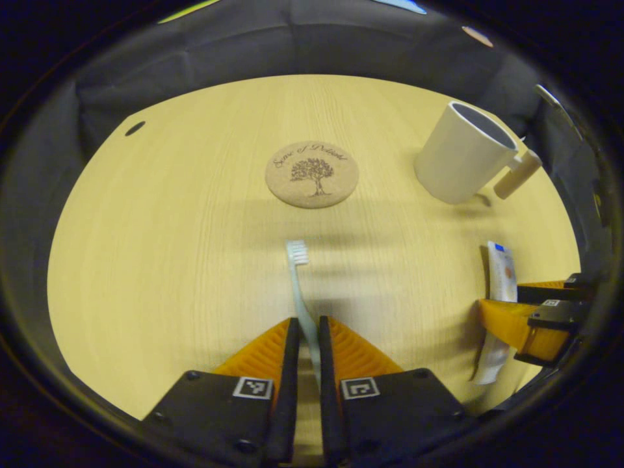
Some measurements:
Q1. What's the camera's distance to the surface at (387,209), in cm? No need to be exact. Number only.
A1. 17

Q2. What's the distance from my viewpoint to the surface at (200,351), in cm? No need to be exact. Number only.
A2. 13

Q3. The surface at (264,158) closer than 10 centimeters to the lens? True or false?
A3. false

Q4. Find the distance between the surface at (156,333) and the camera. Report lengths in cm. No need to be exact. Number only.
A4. 13

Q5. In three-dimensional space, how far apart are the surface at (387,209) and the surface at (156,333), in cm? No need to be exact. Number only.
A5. 24

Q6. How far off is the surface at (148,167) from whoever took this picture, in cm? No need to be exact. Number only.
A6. 19

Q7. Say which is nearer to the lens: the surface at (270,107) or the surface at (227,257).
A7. surface at (227,257)

